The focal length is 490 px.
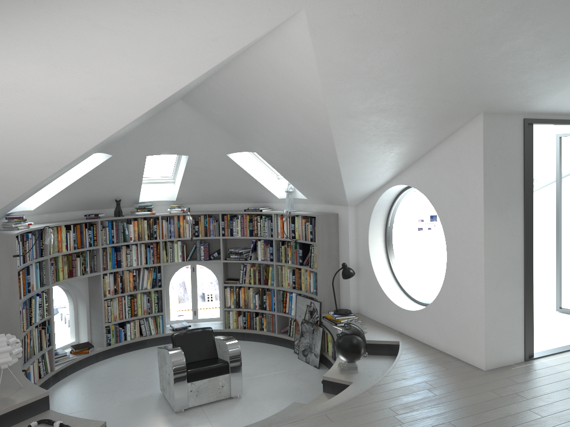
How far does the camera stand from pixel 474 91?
417cm

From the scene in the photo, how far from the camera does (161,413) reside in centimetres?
547

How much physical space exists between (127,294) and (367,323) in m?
3.71

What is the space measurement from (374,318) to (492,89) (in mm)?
3379

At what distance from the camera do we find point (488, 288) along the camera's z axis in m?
4.69

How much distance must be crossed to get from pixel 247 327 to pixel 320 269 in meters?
1.84

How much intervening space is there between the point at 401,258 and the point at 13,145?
21.4 metres

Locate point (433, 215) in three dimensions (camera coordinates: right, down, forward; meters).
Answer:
(9.86, 1.11, 32.78)

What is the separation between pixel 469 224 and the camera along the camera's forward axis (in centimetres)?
481

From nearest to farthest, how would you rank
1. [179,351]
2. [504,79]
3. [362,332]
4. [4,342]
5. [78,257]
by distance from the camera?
[504,79] < [4,342] < [362,332] < [179,351] < [78,257]

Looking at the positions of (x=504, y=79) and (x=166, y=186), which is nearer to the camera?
(x=504, y=79)

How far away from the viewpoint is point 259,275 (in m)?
7.72

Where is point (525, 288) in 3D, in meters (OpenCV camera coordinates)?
(2.37, 0.89, 4.88)

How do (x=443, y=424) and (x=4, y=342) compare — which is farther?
(x=4, y=342)

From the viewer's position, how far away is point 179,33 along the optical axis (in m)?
2.81

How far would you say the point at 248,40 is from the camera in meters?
2.98

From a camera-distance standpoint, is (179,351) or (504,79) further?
(179,351)

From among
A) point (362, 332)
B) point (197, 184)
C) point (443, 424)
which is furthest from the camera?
point (197, 184)

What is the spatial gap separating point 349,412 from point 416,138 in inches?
103

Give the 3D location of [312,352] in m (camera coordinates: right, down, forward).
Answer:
(0.38, 2.10, 6.76)

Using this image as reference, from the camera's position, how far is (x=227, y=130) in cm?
616

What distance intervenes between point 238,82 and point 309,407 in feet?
10.4

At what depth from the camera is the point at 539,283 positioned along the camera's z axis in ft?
25.5
